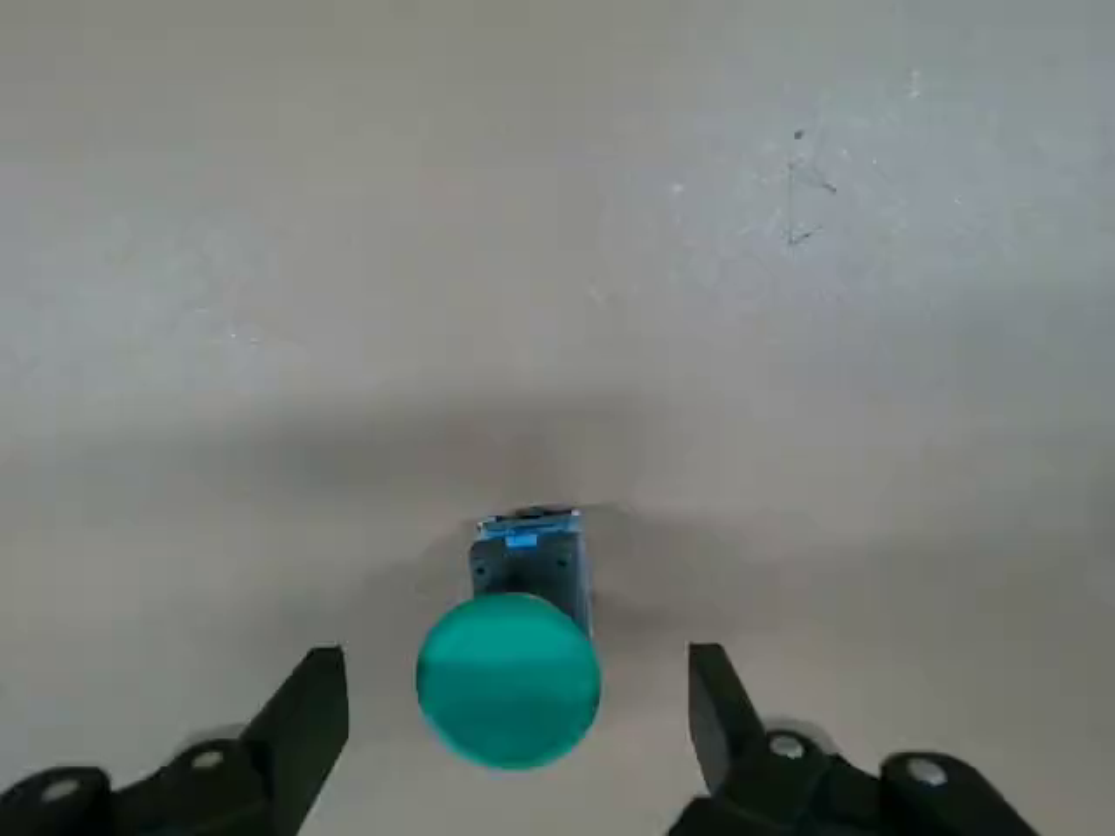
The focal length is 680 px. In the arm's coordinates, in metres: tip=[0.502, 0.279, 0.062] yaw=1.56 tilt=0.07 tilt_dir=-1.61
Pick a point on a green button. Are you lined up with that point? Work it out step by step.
Green button: pixel (509, 678)
Going straight down, the gripper lands at: (522, 657)
Gap right in the picture ~ 0.000 m
Gap up in the picture ~ 0.005 m, ignoring height (the point only appears below the landing spot because of the viewpoint)
Picture right, in the arm's axes = (cos(yaw), sin(yaw)) = (cos(1.56), sin(1.56)) = (0.011, 1.000)
Picture up, in the arm's axes = (-sin(yaw), cos(yaw)) = (-1.000, 0.011)
Move = gap right * picture right + gap up * picture up = 0.000 * (0.011, 1.000) + 0.005 * (-1.000, 0.011) = (-0.005, 0.000) m
New position = tip + move = (0.502, 0.279) + (-0.005, 0.000) = (0.497, 0.279) m
Distance to move = sqrt((-0.005)**2 + 0.000**2) = 0.005 m
Lined up (within 0.02 m)? 0.005 < 0.02, so yes
